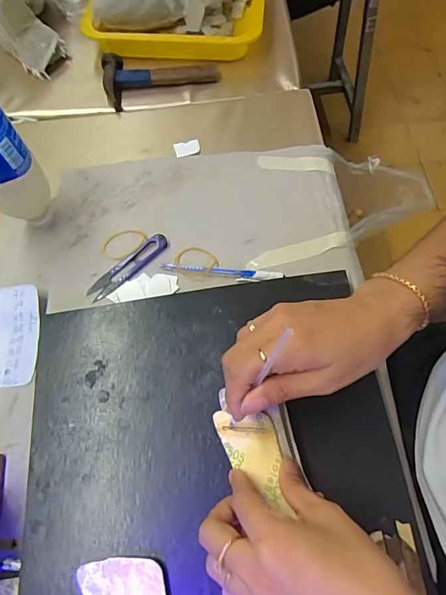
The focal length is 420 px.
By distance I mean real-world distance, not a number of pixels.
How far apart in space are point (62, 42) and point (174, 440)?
0.572 meters

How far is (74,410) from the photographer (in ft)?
1.220

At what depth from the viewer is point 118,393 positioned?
37.8 cm

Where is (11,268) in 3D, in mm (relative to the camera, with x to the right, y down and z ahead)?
(-231, -32, 463)

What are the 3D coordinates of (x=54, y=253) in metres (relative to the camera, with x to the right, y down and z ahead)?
(-0.188, -0.049, 0.472)

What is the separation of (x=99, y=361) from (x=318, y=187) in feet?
1.015

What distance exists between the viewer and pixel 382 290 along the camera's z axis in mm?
311

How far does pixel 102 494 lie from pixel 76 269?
0.231m

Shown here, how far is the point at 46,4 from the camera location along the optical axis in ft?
2.079

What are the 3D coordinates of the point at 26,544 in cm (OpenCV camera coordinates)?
(-15.5, 19.5, 33.4)

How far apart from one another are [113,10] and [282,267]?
440 mm

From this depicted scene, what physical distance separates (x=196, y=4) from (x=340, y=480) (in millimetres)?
650

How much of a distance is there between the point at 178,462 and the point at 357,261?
0.272 metres

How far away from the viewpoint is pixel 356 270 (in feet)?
1.477

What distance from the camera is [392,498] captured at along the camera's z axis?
0.328 metres

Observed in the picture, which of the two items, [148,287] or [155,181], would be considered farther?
[155,181]

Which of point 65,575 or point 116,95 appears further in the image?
point 116,95

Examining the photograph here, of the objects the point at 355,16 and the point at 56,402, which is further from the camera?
the point at 355,16

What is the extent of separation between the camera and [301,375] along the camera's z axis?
0.912 ft

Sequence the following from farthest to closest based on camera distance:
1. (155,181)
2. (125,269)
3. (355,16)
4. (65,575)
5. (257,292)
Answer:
1. (355,16)
2. (155,181)
3. (125,269)
4. (257,292)
5. (65,575)

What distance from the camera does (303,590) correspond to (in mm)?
223

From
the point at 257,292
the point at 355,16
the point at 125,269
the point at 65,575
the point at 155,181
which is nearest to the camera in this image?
the point at 65,575

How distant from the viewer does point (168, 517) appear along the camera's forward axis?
33.1 cm
